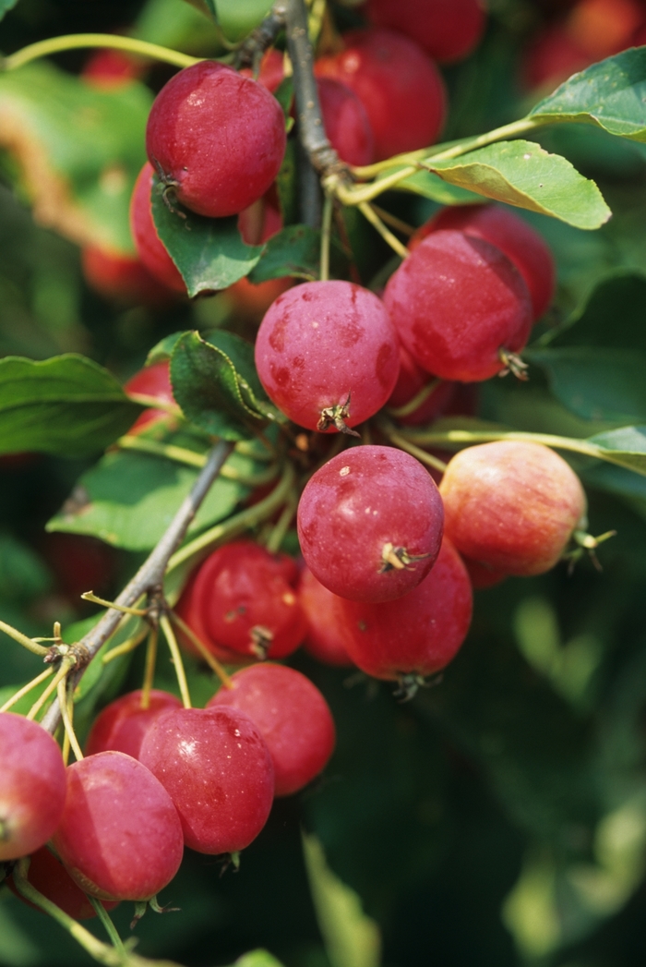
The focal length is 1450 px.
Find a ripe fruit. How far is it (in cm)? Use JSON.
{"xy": [215, 139], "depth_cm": 25.4}
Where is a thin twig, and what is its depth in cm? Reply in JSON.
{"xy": [149, 571], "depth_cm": 25.8}
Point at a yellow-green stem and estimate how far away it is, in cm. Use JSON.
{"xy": [175, 660], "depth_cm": 26.2}
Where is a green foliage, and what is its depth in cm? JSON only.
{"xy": [527, 182], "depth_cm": 24.5}
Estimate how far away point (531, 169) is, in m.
0.25
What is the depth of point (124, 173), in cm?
35.8
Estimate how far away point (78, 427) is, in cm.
30.2
